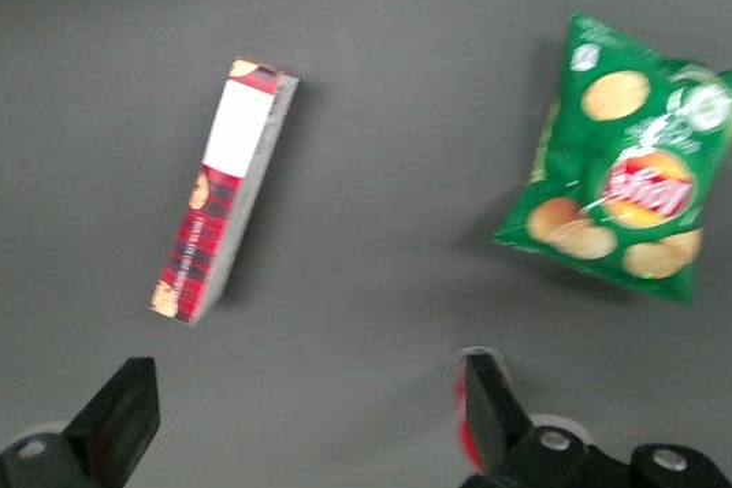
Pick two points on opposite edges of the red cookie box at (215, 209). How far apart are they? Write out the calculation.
Physical size: about 22.7 cm
Edge pixels: (176, 319), (268, 65)
Size in the image = sqrt((268 - 176)^2 + (319 - 65)^2) = 270 px
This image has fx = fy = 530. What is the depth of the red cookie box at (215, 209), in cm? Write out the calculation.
Distance from the camera = focal length * physical size / size in the image = 530 * 22.7 / 270 = 44.6 cm
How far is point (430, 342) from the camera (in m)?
0.512
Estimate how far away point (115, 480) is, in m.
0.123
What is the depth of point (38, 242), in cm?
55.5
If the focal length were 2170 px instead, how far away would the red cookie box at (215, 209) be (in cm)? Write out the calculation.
Distance from the camera = focal length * physical size / size in the image = 2170 * 22.7 / 270 = 182.4 cm
